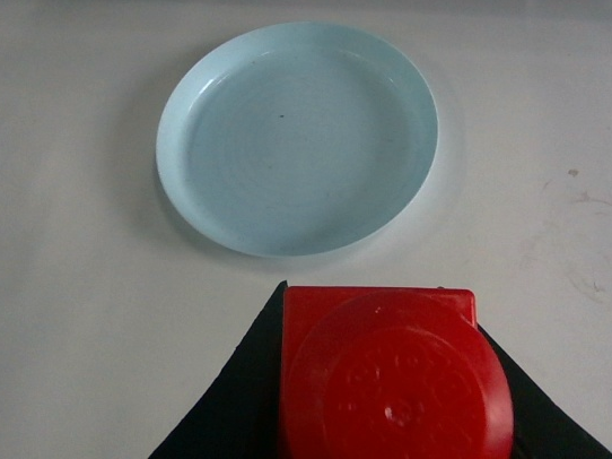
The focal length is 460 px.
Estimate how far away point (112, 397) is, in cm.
24.2
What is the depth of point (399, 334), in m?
0.06
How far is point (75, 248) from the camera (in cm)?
28.5
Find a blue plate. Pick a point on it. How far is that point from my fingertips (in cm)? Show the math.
Where the fingertips would meet: at (360, 299), depth: about 10.1 cm
Blue plate: at (297, 139), depth: about 30.7 cm
Ahead = object depth - fingertip depth = 30.7 - 10.1 = 20.6 cm
Right of the fingertips: about -2.4 cm
Down from the fingertips: about -6.2 cm
Distance = sqrt(ahead^2 + right^2 + down^2) = sqrt(20.6^2 + (-2.4)^2 + (-6.2)^2) = 21.6 cm
